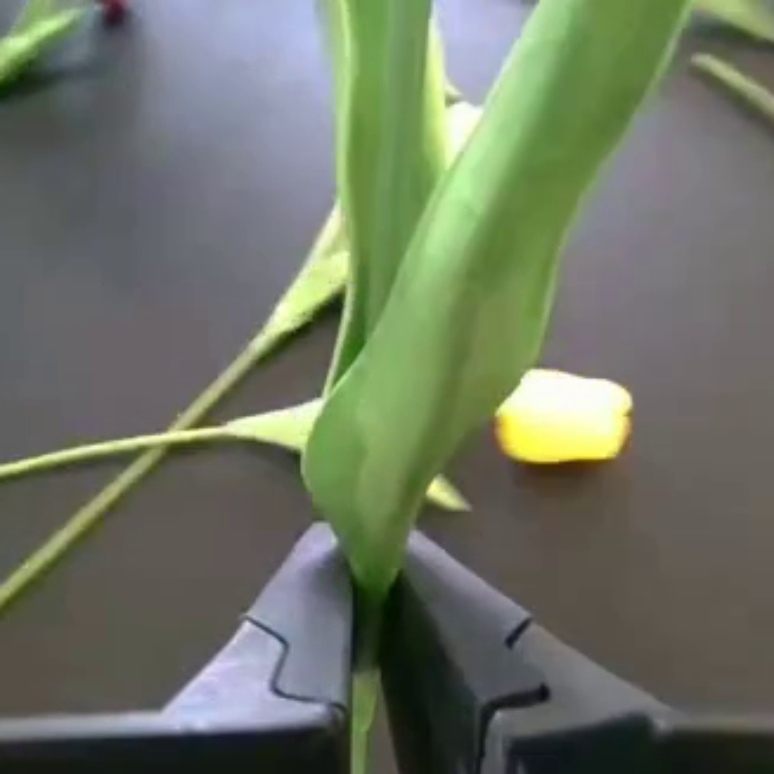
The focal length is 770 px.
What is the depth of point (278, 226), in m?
0.404
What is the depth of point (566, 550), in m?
0.300
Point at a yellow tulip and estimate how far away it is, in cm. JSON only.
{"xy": [564, 415], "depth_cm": 29.2}
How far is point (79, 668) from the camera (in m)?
0.327
